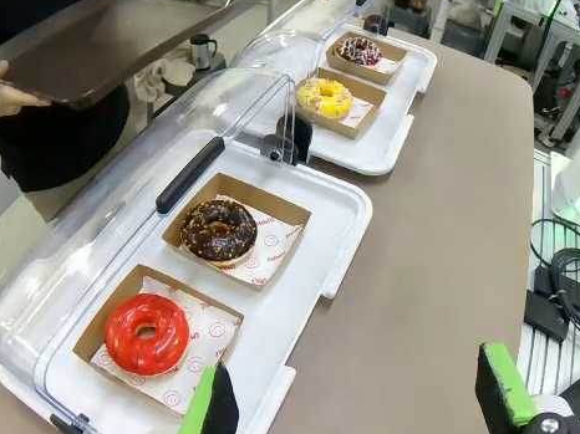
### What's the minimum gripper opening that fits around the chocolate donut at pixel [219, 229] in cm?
The chocolate donut at pixel [219, 229]: about 8.7 cm.

